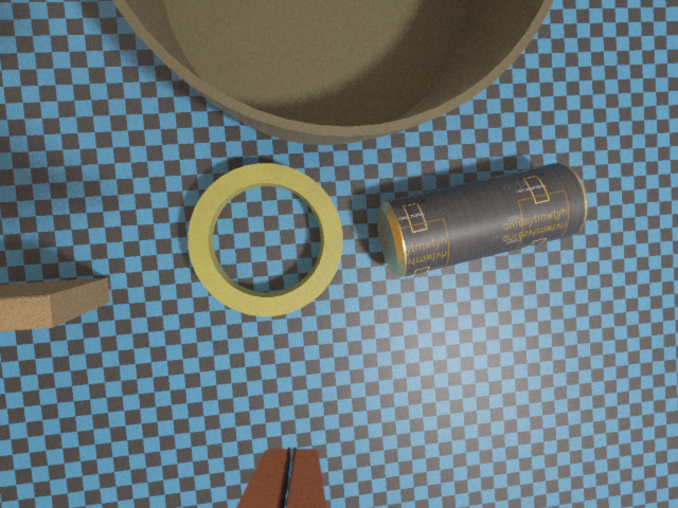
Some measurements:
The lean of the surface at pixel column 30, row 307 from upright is 90 deg.
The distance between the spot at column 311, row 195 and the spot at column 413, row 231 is 7.2 cm.
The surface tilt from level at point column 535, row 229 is 30 deg.
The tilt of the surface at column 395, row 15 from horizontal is 0 deg.
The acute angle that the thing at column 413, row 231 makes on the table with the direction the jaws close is 13 deg.
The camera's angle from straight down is 8 deg.
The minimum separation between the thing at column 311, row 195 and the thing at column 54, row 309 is 6.1 cm.
